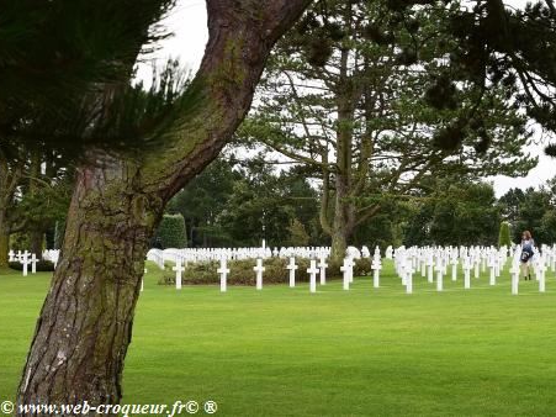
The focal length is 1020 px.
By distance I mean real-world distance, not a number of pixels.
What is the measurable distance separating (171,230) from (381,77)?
2962cm

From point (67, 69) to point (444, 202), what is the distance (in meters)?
29.7

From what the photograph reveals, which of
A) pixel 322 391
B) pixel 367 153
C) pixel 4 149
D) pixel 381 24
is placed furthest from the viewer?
pixel 367 153

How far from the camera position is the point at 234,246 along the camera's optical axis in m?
72.5

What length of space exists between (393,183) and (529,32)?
76.2 ft

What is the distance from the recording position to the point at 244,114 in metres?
6.21

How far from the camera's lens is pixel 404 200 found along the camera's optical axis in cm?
3357

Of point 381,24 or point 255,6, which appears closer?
point 255,6

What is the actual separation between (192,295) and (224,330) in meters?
8.62

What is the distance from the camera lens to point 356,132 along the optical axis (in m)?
32.1

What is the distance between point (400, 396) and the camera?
8439 millimetres

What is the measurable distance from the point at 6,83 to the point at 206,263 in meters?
26.2

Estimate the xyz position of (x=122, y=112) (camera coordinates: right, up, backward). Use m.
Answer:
(-0.54, 0.33, -3.56)

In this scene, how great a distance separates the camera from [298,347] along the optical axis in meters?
12.2

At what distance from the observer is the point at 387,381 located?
9.26 m

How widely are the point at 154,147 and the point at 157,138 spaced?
0.22 feet

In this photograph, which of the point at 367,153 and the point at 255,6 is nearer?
the point at 255,6

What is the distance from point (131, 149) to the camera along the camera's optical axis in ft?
12.1

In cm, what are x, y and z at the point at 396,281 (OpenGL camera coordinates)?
(344, -213, -2943)

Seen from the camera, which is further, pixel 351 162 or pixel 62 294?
pixel 351 162

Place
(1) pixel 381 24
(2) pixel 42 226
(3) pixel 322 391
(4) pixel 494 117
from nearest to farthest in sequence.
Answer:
1. (3) pixel 322 391
2. (1) pixel 381 24
3. (4) pixel 494 117
4. (2) pixel 42 226

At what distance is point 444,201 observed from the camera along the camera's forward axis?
106 feet

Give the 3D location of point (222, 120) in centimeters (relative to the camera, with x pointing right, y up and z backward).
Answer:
(-33, 53, -613)
